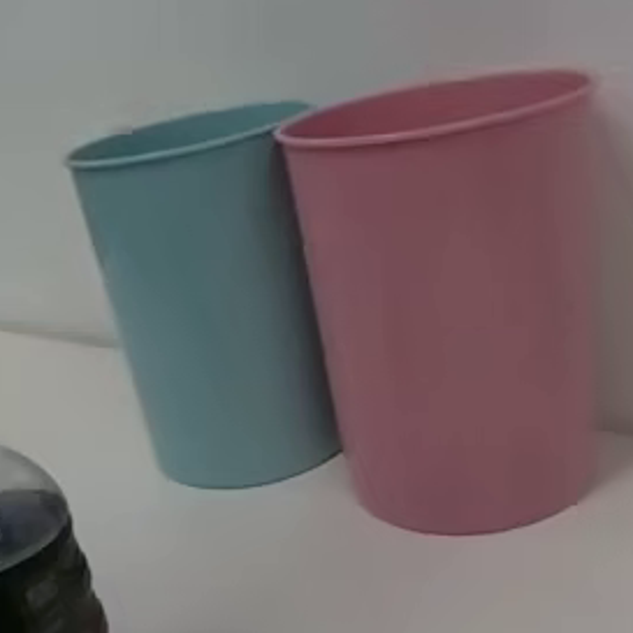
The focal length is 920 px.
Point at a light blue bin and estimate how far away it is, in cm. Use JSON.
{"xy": [198, 253], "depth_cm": 53.5}
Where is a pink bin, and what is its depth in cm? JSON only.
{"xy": [450, 270], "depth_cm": 44.0}
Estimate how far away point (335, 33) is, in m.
0.590
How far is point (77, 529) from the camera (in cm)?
60.2
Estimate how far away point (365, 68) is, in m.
0.587
